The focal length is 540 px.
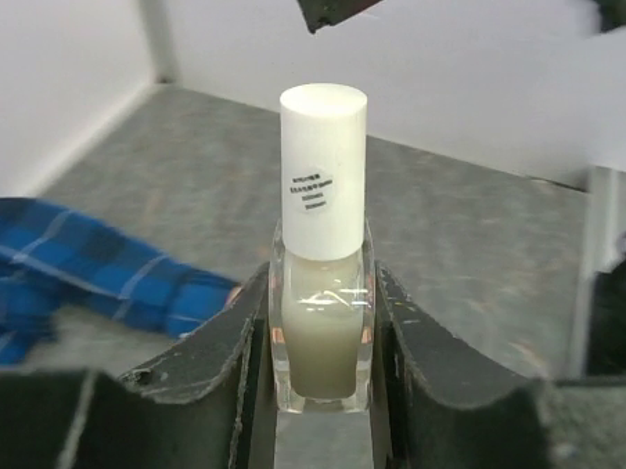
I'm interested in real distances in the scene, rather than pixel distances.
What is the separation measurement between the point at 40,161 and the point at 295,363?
2.595ft

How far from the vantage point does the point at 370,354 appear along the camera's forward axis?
0.107 metres

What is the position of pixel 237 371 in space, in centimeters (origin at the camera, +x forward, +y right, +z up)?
(8.2, -1.1, -2.0)

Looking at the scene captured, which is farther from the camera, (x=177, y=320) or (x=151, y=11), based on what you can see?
(x=151, y=11)

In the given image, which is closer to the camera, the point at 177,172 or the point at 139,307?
the point at 139,307

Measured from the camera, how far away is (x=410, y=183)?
760 millimetres

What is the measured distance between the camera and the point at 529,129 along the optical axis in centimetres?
77.1

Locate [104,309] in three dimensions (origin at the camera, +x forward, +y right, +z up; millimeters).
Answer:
(591, -223, -79)

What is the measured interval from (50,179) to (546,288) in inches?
26.85

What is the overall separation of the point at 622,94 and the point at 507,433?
0.777m

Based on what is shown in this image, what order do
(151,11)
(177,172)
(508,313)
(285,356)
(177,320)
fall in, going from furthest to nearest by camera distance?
1. (151,11)
2. (177,172)
3. (508,313)
4. (177,320)
5. (285,356)

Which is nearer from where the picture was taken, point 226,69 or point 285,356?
point 285,356

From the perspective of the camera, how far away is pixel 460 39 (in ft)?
2.352

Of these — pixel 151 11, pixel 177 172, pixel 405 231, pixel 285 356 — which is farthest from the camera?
pixel 151 11

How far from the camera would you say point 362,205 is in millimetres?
104

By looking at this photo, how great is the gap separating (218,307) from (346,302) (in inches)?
19.01

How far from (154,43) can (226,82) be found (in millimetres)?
137

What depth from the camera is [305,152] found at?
93 mm

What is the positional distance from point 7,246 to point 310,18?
0.587 m

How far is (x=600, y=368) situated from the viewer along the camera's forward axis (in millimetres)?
553

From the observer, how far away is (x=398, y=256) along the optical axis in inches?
26.50

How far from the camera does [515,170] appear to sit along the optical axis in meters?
0.822

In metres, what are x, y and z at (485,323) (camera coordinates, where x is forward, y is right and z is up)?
(0.607, 0.194, -0.099)
